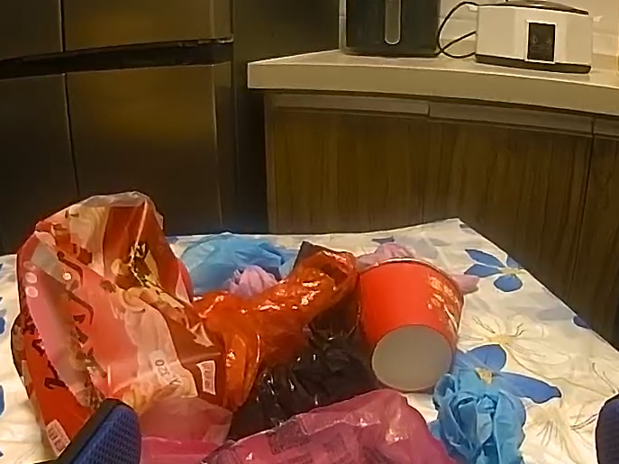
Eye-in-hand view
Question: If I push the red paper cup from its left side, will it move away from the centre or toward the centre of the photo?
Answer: away from the centre

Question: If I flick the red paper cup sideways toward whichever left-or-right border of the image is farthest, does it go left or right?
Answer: left

